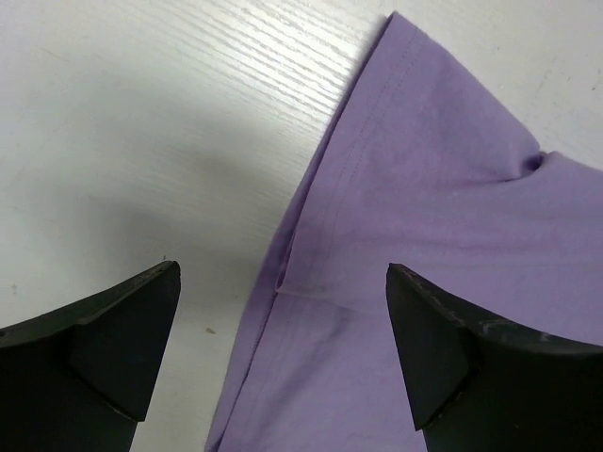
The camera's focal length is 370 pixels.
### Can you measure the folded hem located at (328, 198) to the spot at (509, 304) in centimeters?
It's about 15.1 centimetres.

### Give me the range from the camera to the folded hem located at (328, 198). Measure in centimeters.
Roughly 21.3 centimetres from the viewpoint.

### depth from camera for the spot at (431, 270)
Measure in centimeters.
23.6 centimetres from the camera.

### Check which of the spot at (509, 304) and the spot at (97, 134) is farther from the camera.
I think the spot at (509, 304).

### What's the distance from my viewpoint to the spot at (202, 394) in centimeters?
Maybe 24.9 centimetres.

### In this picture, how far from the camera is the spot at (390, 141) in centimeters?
20.6 centimetres.

